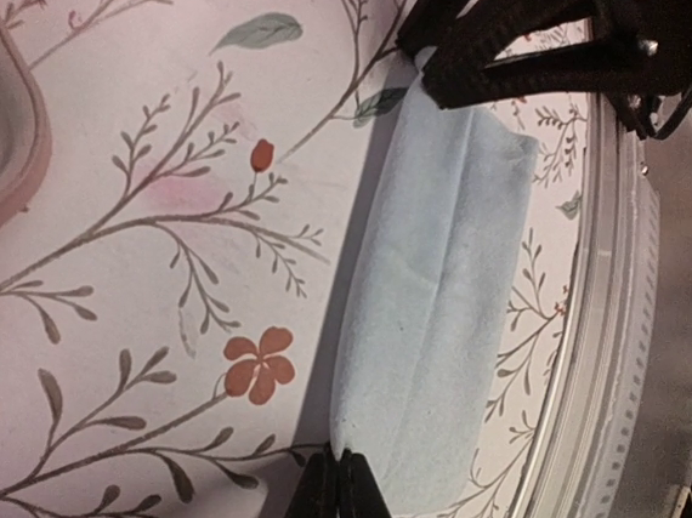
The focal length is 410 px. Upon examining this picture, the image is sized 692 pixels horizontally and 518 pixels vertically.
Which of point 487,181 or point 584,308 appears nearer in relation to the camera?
point 487,181

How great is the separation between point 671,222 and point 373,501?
0.357 m

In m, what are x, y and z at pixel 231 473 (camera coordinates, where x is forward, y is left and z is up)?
(0.083, 0.026, -0.049)

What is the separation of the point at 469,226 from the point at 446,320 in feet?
0.103

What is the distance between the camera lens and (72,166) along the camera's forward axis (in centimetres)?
7.0

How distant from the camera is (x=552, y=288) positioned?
0.156 meters

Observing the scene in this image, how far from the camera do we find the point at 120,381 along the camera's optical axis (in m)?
0.073

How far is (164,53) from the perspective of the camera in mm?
81

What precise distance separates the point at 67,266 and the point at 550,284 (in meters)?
0.164

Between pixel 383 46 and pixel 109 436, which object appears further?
pixel 383 46

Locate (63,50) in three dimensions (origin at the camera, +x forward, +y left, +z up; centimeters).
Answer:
(6.9, 6.2, 4.6)

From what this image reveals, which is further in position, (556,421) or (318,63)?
(556,421)

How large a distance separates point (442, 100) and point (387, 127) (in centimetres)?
2.0

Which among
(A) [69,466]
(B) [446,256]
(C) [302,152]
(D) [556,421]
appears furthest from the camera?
(D) [556,421]

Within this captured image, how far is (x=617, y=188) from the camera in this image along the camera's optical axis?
20.7 centimetres

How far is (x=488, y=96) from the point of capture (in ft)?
0.360

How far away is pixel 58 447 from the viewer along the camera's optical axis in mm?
64

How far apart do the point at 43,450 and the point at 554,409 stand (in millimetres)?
178

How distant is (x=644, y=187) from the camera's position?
9.29 inches

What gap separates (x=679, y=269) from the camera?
286 millimetres

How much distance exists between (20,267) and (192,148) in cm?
4.5

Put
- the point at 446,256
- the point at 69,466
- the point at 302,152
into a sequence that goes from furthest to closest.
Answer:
the point at 446,256 > the point at 302,152 > the point at 69,466

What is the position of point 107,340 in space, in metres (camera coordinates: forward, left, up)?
(0.072, 0.048, -0.016)
